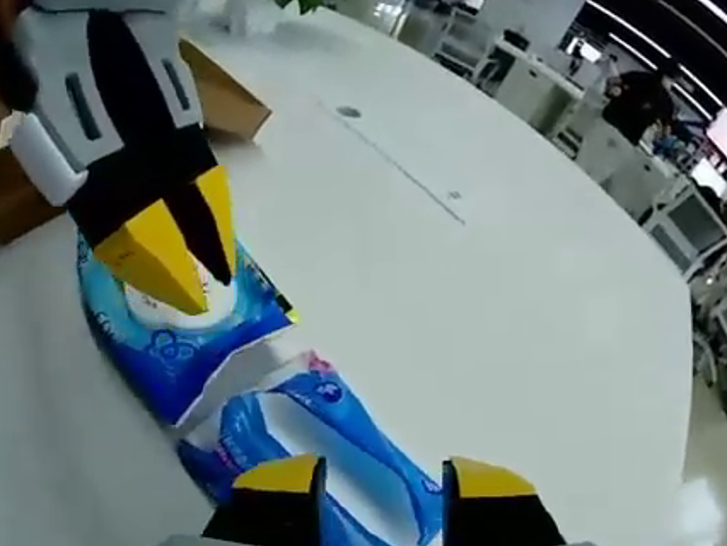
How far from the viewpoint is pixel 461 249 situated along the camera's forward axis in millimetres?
380

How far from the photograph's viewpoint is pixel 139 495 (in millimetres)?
150

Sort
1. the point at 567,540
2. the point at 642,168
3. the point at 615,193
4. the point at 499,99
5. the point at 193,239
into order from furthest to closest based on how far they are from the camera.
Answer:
1. the point at 499,99
2. the point at 615,193
3. the point at 642,168
4. the point at 567,540
5. the point at 193,239

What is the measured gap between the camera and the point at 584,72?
3.940m

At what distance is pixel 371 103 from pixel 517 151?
0.320m

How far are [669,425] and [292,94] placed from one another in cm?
72.2

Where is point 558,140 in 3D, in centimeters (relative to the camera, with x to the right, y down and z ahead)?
(162.5, -114.0, 258.7)

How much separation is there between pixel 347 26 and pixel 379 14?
14.215 ft

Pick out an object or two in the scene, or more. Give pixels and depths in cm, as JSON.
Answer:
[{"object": "brown cardboard shoe box", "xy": [205, 91], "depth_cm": 27.9}]

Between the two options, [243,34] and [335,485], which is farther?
[243,34]

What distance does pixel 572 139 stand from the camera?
2452 mm

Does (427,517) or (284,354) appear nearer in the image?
(427,517)

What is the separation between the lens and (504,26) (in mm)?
4098

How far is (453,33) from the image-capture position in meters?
2.716

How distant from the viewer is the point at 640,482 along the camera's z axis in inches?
9.82

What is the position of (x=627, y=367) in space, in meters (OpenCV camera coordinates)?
(0.329, 0.116, 0.354)

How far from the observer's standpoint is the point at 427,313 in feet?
1.009

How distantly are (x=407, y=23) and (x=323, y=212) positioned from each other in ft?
17.331
